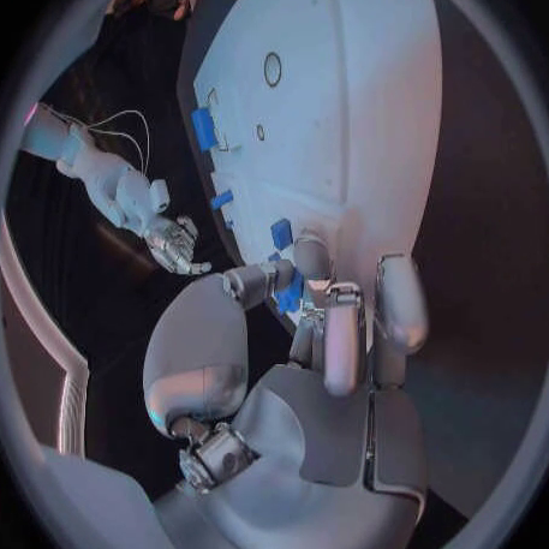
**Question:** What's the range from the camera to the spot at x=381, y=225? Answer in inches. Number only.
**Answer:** 3.3

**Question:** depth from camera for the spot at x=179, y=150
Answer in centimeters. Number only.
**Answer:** 50.7

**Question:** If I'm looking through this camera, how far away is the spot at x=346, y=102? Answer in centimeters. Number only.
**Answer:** 6.3

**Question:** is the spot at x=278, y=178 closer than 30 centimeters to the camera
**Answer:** Yes

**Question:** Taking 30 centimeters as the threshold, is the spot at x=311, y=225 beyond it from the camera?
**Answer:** No

